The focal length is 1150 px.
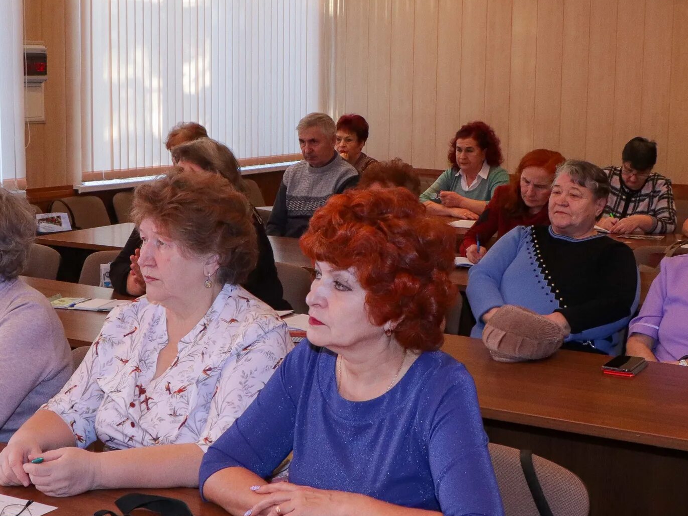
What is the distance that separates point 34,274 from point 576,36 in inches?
193

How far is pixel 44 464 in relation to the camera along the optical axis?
83.8 inches

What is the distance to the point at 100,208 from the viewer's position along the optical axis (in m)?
7.15

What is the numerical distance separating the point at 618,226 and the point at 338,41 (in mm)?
3956

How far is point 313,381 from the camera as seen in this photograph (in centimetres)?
216

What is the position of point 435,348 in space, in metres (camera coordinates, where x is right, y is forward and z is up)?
(0.16, 2.07, -0.16)

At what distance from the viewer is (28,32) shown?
6856 mm

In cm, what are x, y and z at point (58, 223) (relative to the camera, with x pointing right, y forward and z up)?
(-157, 629, 19)

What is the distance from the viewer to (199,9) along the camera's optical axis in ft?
26.7

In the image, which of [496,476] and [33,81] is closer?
[496,476]

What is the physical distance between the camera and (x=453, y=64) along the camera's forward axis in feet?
29.4

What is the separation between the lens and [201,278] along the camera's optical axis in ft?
8.31

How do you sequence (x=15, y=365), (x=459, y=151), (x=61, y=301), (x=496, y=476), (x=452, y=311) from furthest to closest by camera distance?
1. (x=459, y=151)
2. (x=452, y=311)
3. (x=61, y=301)
4. (x=15, y=365)
5. (x=496, y=476)

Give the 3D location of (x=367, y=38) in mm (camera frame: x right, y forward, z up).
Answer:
(186, 9321, 1770)

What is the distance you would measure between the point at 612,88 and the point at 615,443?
5.69 m

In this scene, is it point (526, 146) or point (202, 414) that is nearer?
point (202, 414)

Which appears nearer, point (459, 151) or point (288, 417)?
point (288, 417)

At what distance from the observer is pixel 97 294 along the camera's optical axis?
431 cm

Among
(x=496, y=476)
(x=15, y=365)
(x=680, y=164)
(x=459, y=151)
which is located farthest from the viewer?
(x=680, y=164)

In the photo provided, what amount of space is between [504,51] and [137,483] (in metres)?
7.00

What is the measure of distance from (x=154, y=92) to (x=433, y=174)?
2427 millimetres

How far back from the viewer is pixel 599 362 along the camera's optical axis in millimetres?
3352

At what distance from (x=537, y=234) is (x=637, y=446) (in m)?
1.24
